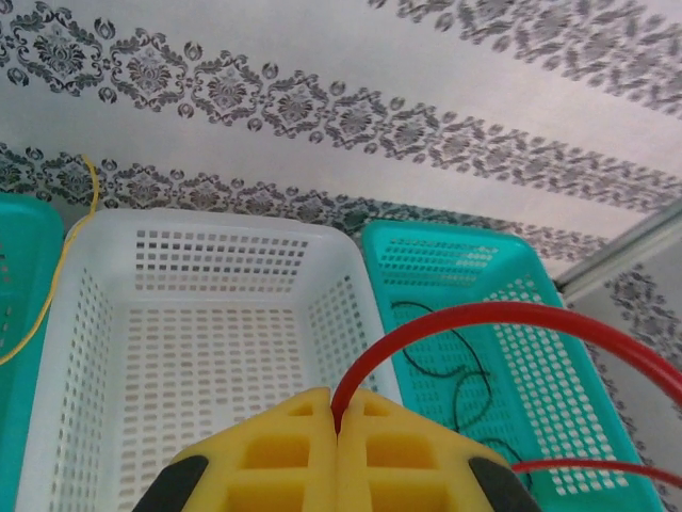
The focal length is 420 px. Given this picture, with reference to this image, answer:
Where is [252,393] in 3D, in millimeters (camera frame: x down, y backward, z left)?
(132, -414, 81)

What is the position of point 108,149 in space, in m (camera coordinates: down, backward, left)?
(-0.099, -0.377, 0.204)

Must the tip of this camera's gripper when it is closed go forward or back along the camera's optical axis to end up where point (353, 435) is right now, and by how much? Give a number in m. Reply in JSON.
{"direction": "back", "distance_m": 0.024}

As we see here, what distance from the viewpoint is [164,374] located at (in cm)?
39.3

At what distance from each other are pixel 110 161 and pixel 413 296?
390 millimetres

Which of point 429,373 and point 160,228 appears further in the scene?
point 429,373

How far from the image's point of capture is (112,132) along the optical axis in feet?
1.189

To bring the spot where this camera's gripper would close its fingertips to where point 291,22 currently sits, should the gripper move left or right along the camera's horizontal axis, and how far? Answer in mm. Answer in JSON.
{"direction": "left", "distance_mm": 32}

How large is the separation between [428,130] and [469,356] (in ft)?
0.976

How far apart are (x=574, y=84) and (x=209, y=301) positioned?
422mm

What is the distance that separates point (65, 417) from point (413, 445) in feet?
0.971

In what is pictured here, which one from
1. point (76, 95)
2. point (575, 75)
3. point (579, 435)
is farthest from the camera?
point (579, 435)

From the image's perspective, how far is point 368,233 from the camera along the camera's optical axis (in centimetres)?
46.0

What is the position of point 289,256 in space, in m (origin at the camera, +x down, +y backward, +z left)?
(-0.003, -0.443, 0.047)

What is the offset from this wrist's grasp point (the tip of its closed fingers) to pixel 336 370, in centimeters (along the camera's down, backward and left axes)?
(7.6, -32.4, -0.1)

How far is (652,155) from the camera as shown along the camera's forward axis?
1.638ft

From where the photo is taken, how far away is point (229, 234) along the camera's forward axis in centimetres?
40.1

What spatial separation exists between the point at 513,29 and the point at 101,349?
43.6 cm

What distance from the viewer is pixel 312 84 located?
0.355m

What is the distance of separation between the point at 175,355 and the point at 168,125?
0.215 meters

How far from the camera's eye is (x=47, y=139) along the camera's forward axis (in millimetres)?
357

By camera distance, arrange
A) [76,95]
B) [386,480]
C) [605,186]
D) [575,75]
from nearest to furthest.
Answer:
1. [386,480]
2. [76,95]
3. [575,75]
4. [605,186]

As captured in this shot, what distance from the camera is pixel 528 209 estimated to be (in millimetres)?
561

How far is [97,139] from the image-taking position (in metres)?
0.365

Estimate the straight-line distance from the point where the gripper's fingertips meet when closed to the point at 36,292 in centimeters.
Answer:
29.8

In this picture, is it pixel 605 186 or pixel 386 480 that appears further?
pixel 605 186
